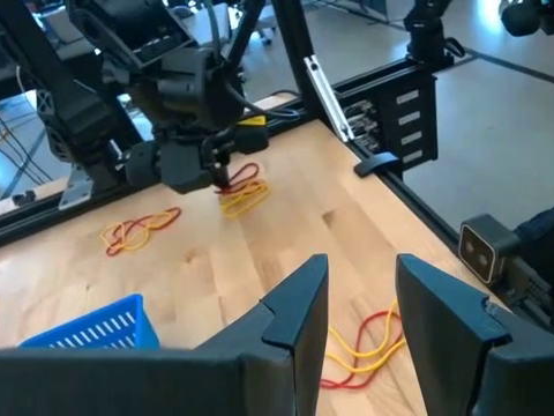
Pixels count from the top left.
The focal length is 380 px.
<question>Am I, at my fingertips, closer than 18 cm to the blue basket at (115,327)?</question>
<answer>no</answer>
